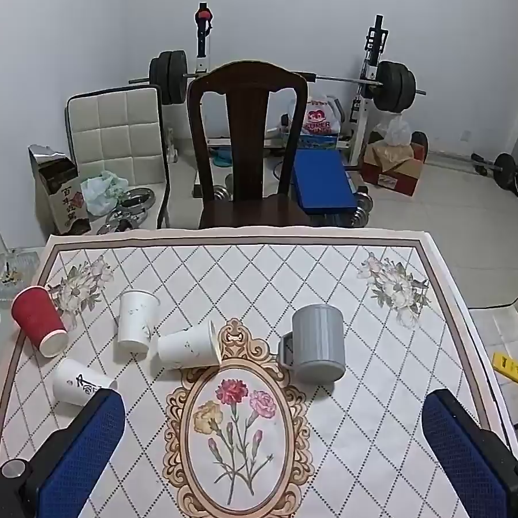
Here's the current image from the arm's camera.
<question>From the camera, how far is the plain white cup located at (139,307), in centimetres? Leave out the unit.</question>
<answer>54.9</answer>
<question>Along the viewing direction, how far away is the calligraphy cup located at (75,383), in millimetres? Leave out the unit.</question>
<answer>453</answer>
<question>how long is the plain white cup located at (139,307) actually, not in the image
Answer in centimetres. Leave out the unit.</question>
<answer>10.3</answer>
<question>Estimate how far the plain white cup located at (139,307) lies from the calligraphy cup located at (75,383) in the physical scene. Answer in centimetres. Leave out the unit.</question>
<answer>16.2</answer>
